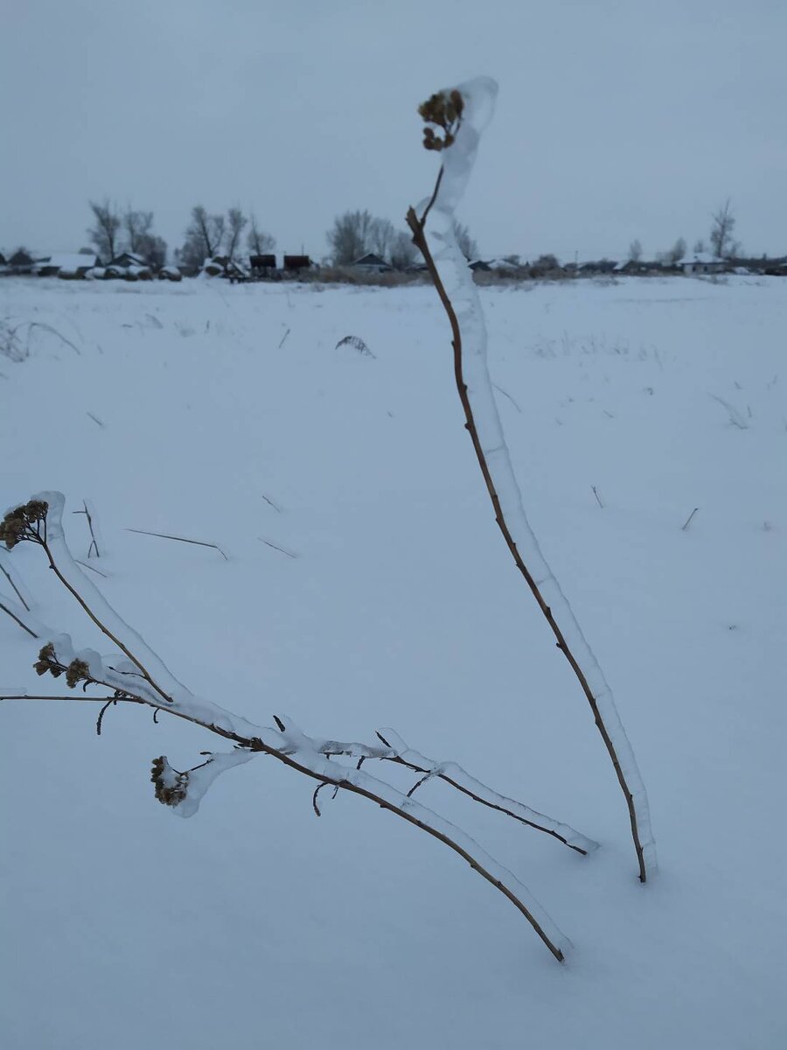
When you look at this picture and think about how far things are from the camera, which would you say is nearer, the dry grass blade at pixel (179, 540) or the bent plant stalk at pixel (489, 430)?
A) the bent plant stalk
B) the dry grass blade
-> A
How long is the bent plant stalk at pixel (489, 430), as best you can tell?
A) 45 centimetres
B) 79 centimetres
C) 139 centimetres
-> A
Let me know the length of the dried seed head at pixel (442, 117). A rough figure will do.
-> 3 centimetres.
